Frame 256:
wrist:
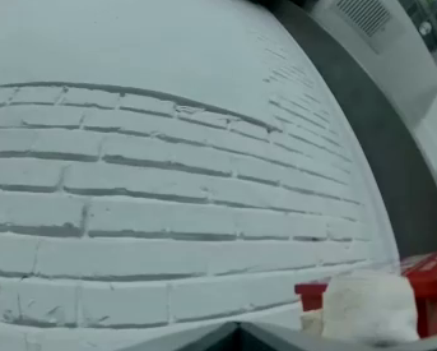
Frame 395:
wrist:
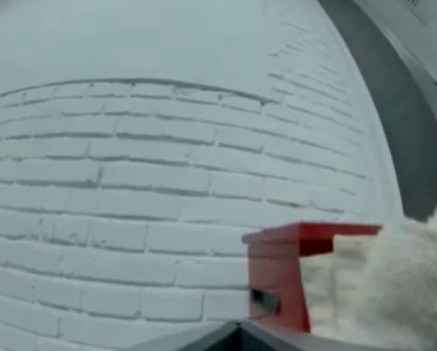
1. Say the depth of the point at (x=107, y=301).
Roughly 0.280 metres
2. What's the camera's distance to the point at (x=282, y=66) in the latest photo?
Roughly 0.653 metres
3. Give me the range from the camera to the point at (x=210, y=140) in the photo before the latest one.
Roughly 0.408 metres
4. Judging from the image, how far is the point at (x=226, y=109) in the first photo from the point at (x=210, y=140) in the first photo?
Roughly 0.124 metres
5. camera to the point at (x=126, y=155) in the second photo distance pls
Roughly 0.415 metres
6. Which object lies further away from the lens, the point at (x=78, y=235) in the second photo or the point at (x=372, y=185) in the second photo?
The point at (x=372, y=185) in the second photo
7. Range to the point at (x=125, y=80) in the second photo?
Roughly 0.506 metres
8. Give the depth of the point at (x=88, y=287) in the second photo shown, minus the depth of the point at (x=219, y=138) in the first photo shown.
-0.138 metres
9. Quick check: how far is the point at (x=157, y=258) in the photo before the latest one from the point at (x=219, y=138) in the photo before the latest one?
Roughly 0.276 metres
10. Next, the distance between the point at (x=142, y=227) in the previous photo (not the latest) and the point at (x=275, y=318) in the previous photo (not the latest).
Roughly 0.270 metres
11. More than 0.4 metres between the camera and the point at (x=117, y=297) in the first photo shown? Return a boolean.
False
